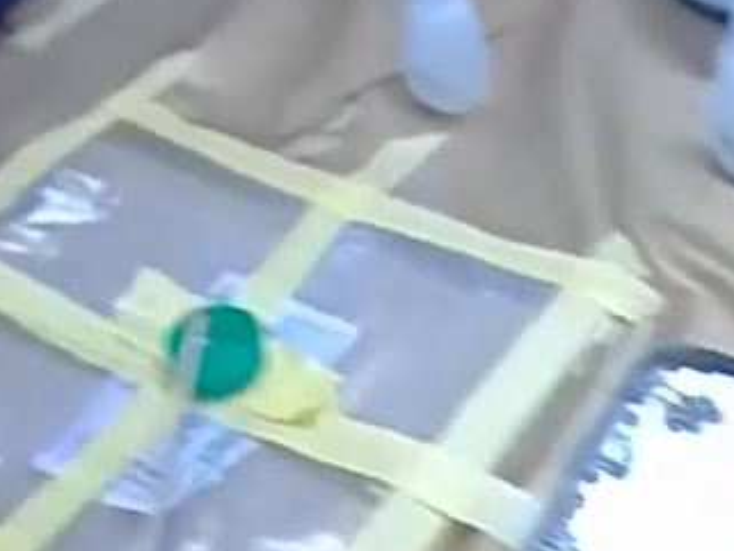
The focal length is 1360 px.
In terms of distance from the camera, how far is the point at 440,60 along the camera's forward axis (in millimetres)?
561

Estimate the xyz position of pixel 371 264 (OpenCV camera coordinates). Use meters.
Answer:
(0.002, -0.004, 0.482)

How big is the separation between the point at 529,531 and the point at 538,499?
0.01 m

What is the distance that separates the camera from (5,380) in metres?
0.47

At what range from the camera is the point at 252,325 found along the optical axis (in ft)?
1.50

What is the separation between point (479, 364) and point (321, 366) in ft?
0.18

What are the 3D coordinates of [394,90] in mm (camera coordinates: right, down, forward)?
(11, -76, 557)

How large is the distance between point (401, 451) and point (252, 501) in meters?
0.05

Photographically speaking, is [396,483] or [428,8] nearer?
[396,483]

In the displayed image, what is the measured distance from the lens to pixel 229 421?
0.44 meters

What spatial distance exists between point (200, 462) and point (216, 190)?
0.427 ft

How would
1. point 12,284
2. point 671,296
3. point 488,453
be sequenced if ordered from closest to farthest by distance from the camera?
point 488,453 → point 671,296 → point 12,284

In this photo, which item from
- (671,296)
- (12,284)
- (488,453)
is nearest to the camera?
(488,453)

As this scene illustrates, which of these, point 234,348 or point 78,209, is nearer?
point 234,348

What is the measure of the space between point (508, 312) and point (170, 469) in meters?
0.12

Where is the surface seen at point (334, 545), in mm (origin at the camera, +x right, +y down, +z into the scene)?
(-9, 79, 401)

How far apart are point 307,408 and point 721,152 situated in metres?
0.19

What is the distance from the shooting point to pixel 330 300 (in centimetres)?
48.0

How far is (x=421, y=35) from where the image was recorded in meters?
0.55

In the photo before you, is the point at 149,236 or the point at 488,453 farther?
the point at 149,236

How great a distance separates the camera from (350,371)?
44.7 centimetres

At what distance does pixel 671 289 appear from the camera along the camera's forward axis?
45.2 cm

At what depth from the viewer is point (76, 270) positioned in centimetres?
50.1
